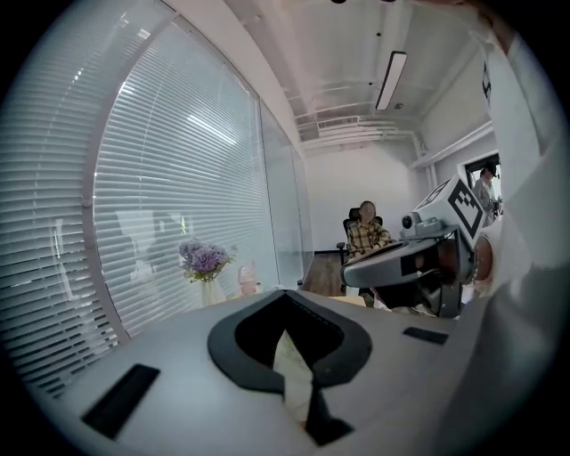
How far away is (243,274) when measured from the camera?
0.510m

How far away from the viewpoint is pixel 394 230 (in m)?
2.704

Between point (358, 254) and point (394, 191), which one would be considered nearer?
point (358, 254)

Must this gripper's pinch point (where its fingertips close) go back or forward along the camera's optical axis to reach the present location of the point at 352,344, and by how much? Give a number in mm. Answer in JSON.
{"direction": "back", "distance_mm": 70}

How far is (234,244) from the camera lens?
721mm

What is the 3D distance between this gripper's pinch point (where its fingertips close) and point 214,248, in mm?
272

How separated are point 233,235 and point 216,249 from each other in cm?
43.0

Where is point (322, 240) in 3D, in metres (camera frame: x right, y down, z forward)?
(0.939, 0.325, 3.184)

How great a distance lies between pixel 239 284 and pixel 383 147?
415.8cm

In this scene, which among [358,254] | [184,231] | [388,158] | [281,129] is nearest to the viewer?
[184,231]

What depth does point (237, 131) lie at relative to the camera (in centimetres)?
79.0

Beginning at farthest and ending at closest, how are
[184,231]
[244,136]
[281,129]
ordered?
[281,129] > [244,136] > [184,231]

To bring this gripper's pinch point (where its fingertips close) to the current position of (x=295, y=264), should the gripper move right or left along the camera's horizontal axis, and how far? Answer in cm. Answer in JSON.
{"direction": "right", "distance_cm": 13.7}

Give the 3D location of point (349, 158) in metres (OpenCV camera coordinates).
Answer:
(1.632, -1.718, 2.953)

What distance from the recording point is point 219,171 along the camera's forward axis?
64.5 centimetres

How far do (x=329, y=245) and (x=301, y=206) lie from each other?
1.374 meters

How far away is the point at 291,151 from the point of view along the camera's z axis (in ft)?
7.048

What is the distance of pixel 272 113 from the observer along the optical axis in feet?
4.583

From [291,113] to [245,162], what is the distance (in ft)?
8.580

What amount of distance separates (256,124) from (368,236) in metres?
1.642

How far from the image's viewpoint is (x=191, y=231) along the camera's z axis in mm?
481

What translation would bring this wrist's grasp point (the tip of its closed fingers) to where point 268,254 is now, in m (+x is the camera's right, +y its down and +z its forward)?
(-0.137, 0.173, 0.973)

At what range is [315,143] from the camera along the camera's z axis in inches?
115.50

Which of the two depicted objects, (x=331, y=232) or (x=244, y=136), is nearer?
(x=244, y=136)

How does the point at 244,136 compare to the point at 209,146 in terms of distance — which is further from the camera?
the point at 244,136

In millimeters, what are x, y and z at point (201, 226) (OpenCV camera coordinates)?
(-360, 0, 534)

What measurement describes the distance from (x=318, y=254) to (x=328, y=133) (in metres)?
2.895
